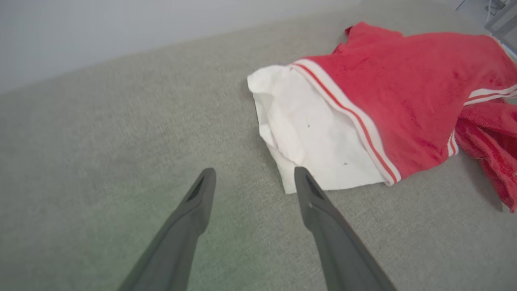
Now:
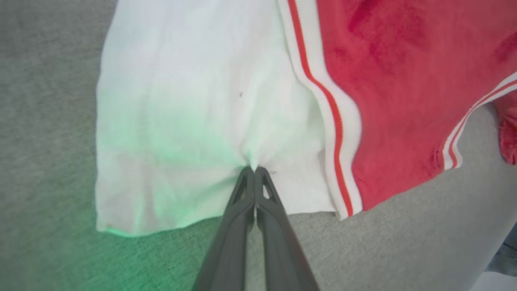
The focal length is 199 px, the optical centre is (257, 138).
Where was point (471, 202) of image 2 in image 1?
[449, 252]
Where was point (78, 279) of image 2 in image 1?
out of view
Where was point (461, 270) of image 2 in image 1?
out of view
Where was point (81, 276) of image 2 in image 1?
out of view
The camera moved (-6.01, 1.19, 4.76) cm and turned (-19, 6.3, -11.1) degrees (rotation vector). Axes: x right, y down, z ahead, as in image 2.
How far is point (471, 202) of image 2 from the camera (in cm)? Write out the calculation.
Same point in image 1: (449, 252)
Lens distortion: too large to triangulate
Estimated depth ≈ 17.4 cm
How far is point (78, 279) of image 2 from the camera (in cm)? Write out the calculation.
Same point in image 1: out of view, so can't triangulate
Estimated depth ≈ 8.0 cm
